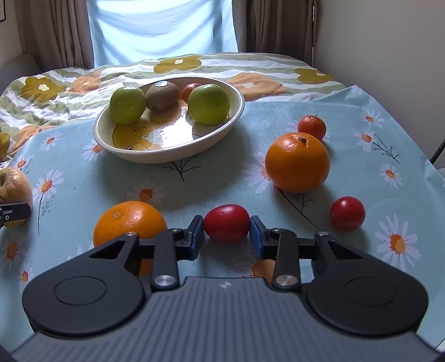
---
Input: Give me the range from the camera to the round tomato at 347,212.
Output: 14.8 cm.
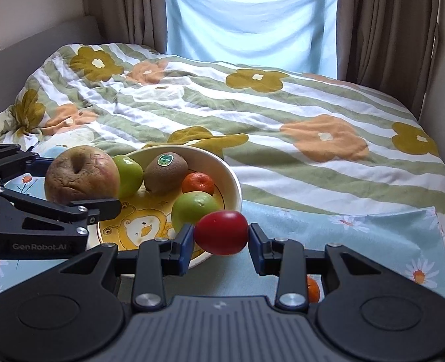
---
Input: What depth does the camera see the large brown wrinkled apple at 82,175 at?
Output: 17.3 cm.
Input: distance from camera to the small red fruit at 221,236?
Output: 13.3 cm.
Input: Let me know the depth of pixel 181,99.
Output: 93.2 cm.
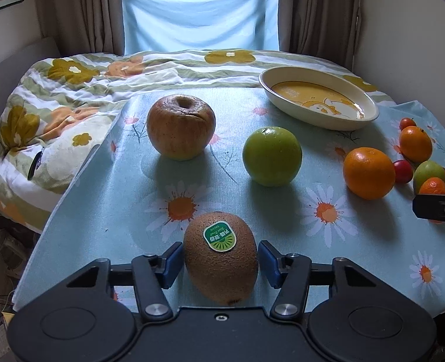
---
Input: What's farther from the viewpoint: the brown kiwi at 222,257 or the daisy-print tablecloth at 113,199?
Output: The daisy-print tablecloth.
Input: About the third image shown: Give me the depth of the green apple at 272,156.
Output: 18.0 cm.
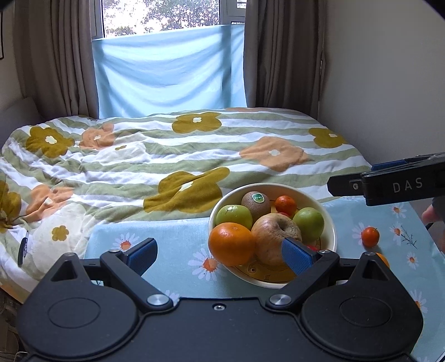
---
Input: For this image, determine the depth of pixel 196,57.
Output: 124.3 cm.
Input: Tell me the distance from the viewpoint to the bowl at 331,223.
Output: 29.8 cm.
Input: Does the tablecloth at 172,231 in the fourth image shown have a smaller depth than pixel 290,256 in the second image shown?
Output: No.
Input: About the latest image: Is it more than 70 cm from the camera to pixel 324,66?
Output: Yes.
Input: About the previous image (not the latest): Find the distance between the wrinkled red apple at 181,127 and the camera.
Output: 19.3 cm.
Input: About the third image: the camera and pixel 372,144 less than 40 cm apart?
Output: Yes.
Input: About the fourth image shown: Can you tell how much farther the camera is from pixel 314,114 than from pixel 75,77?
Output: 34.6 cm.
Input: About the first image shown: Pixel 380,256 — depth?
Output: 13.5 cm.
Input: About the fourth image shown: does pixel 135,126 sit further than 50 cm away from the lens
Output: Yes.
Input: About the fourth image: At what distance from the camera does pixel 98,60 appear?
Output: 108.3 cm.
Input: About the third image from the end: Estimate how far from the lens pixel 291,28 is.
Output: 120.9 cm.
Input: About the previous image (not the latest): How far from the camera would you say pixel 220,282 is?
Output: 11.6 cm.
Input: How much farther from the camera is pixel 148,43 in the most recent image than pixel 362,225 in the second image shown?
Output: 83.0 cm.
